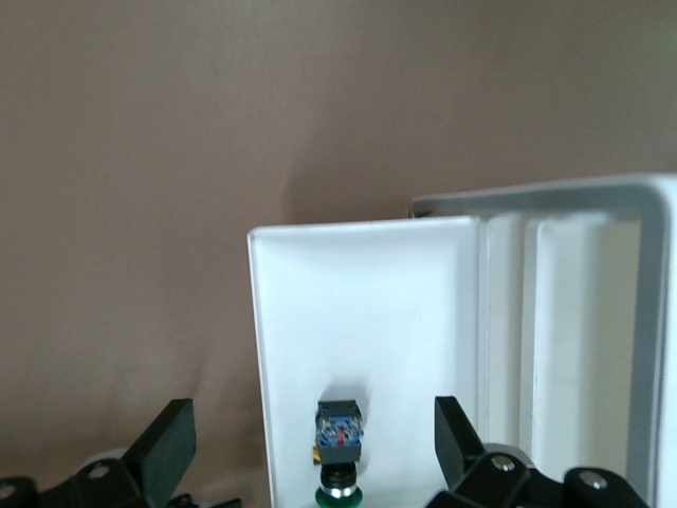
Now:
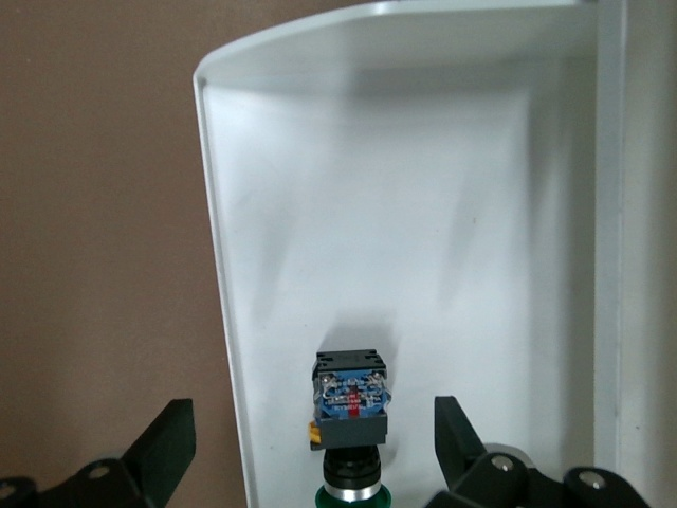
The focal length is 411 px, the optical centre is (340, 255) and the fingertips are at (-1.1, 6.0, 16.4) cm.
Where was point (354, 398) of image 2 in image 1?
[341, 434]
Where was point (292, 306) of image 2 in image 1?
[304, 371]
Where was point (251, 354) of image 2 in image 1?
[276, 401]
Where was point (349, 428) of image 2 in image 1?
[337, 451]
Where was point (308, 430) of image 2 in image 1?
[311, 451]
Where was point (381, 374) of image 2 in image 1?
[358, 418]
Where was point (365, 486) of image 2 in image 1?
[346, 487]
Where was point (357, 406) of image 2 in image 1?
[342, 439]
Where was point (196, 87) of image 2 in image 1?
[248, 239]
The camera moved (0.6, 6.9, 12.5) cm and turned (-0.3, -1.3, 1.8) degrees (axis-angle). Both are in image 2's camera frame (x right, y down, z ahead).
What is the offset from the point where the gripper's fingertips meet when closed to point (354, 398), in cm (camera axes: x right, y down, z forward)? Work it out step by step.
Match in image 1: (341, 434)
Lens distortion: small
With the camera's turn undone = (341, 434) rotated by (0.3, 1.3, -1.8) degrees = (356, 431)
Parallax in y = 431 - 398 = 33 px
Pixels from centre = 431 - 255 = 176 px
Depth = (focal length · move down - pixels from centre · move ahead) / parallax = (411 · 6.9 - 176 · 12.5) / 33 = (2835.9 - 2200) / 33 = 635.9 / 33 = 19.3 cm
Right of the camera = (x - centre x) · depth / focal length = (354 - 340) · 19.3 / 411 = 0.7 cm
Down from the camera = (y - centre y) · depth / focal length = (398 - 255) · 19.3 / 411 = 6.7 cm
From the fingertips = (right, down, depth) - fingertips = (0.7, 6.7, 19.3) - (-1.1, 6.0, 16.4) = (1.8, 0.7, 2.9) cm
Between the fingers? no
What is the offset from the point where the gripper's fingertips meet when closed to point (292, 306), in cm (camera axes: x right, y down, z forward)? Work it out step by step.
Match in image 1: (304, 371)
Lens distortion: small
With the camera's turn undone = (304, 371) rotated by (0.3, 1.3, -1.8) degrees = (317, 369)
Parallax in y = 369 - 306 = 63 px
Pixels from centre = 369 - 255 = 114 px
Depth = (focal length · move down - pixels from centre · move ahead) / parallax = (411 · 6.9 - 114 · 12.5) / 63 = (2835.9 - 1425) / 63 = 1410.9 / 63 = 22.4 cm
Right of the camera = (x - centre x) · depth / focal length = (292 - 340) · 22.4 / 411 = -2.6 cm
Down from the camera = (y - centre y) · depth / focal length = (306 - 255) · 22.4 / 411 = 2.8 cm
From the fingertips = (right, down, depth) - fingertips = (-2.6, 2.8, 22.4) - (-1.1, 6.0, 16.4) = (-1.5, -3.2, 6.0) cm
Between the fingers? no
